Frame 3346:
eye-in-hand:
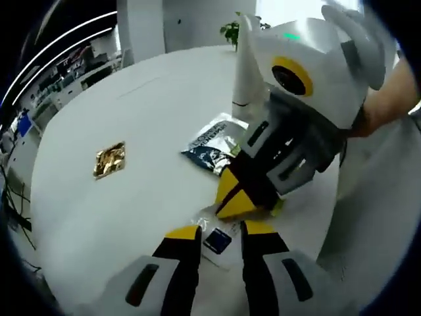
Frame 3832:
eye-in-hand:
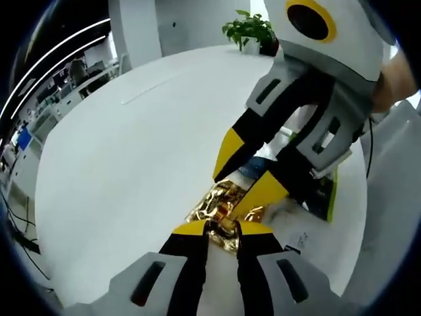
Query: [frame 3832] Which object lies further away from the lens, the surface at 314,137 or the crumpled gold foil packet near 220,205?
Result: The crumpled gold foil packet near 220,205 is more distant.
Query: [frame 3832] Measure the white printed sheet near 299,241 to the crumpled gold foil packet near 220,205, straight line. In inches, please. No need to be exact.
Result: Best guess: 4 in.
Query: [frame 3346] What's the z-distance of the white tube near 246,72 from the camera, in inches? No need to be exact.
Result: Depth: 7 in.
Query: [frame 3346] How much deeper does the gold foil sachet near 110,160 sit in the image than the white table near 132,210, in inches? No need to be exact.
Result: 2 in behind.
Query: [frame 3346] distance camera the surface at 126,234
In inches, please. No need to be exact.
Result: Estimated at 5 in.
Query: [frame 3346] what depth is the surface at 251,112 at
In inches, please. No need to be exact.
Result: 10 in or so.
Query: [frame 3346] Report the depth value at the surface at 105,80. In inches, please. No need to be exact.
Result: About 22 in from the camera.
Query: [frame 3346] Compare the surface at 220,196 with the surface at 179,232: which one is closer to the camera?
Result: I'd say the surface at 179,232.
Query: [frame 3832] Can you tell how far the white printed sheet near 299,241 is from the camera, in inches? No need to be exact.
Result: Maybe 4 in.
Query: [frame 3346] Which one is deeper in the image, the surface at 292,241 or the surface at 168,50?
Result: My answer is the surface at 168,50.
